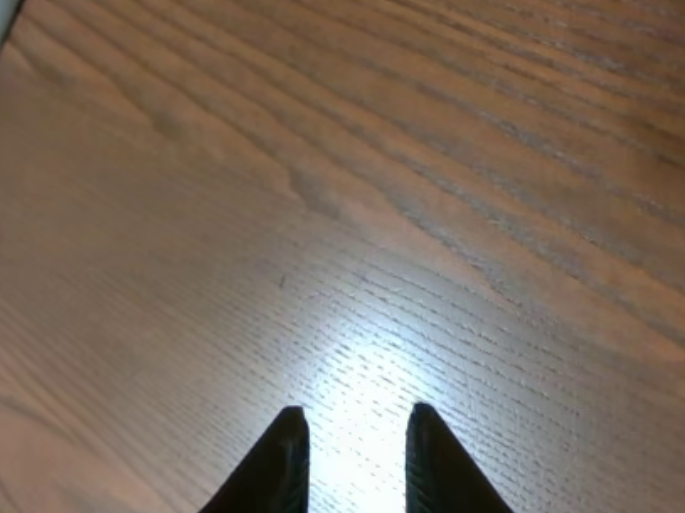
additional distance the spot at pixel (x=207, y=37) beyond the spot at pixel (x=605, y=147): 60 mm
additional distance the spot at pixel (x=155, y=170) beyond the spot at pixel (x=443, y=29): 62 mm
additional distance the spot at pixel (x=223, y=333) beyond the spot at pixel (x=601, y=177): 73 mm
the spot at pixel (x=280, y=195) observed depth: 239 mm
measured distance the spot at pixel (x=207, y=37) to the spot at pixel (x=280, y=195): 80 mm
